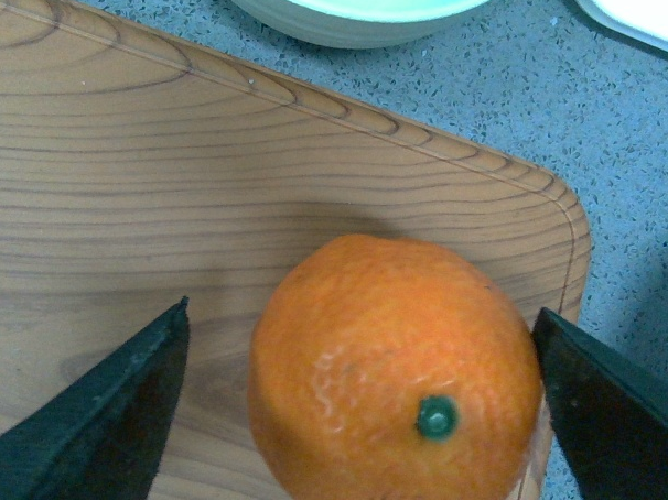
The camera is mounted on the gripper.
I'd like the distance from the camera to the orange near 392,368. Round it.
~0.08 meters
